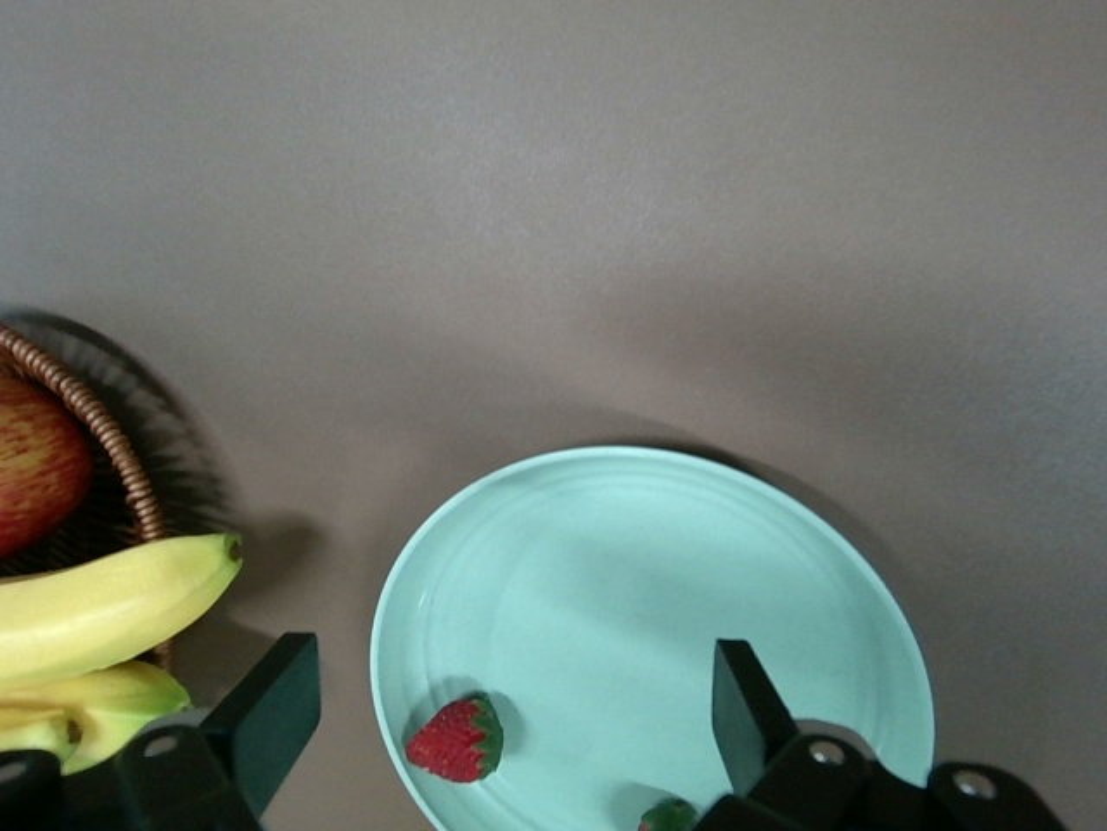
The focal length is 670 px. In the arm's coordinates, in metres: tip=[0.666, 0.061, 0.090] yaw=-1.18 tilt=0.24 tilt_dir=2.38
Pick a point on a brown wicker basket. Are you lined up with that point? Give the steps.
Brown wicker basket: at (102, 450)
Where the gripper would land: (583, 547)
Error right in the image ≈ -0.197 m
Error up in the image ≈ 0.034 m
Image right, in the arm's axes = (cos(yaw), sin(yaw)) = (cos(-1.18), sin(-1.18)) = (0.381, -0.925)
Image up, in the arm's axes = (-sin(yaw), cos(yaw)) = (0.925, 0.381)
Move = error right × image right + error up × image up = -0.197 × (0.381, -0.925) + 0.034 × (0.925, 0.381) = (-0.044, 0.195) m
Target = tip + move = (0.666, 0.061) + (-0.044, 0.195) = (0.622, 0.256) m
Length of the move = √((-0.044)² + 0.195²) = 0.200 m
Lined up (within 0.02 m)? 0.200 ≥ 0.02, so no
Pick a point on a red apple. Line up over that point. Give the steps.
Red apple: at (33, 470)
Where the gripper would land: (583, 547)
Error right in the image ≈ -0.196 m
Error up in the image ≈ 0.033 m
Image right, in the arm's axes = (cos(yaw), sin(yaw)) = (cos(-1.18), sin(-1.18)) = (0.381, -0.925)
Image up, in the arm's axes = (-sin(yaw), cos(yaw)) = (0.925, 0.381)
Move = error right × image right + error up × image up = -0.196 × (0.381, -0.925) + 0.033 × (0.925, 0.381) = (-0.044, 0.194) m
Target = tip + move = (0.666, 0.061) + (-0.044, 0.194) = (0.622, 0.255) m
Length of the move = √((-0.044)² + 0.194²) = 0.199 m
Lined up already (within 0.02 m)? 0.199 ≥ 0.02, so no
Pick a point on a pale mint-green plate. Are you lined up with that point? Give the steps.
Pale mint-green plate: at (691, 572)
Where the gripper would land: (583, 547)
Error right in the image ≈ 0.039 m
Error up in the image ≈ -0.007 m
Image right, in the arm's axes = (cos(yaw), sin(yaw)) = (cos(-1.18), sin(-1.18)) = (0.381, -0.925)
Image up, in the arm's axes = (-sin(yaw), cos(yaw)) = (0.925, 0.381)
Move = error right × image right + error up × image up = 0.039 × (0.381, -0.925) + (-0.007) × (0.925, 0.381) = (0.008, -0.039) m
Target = tip + move = (0.666, 0.061) + (0.008, -0.039) = (0.674, 0.022) m
Length of the move = √(0.008² + (-0.039)²) = 0.040 m
Lined up (within 0.02 m)? 0.040 ≥ 0.02, so no
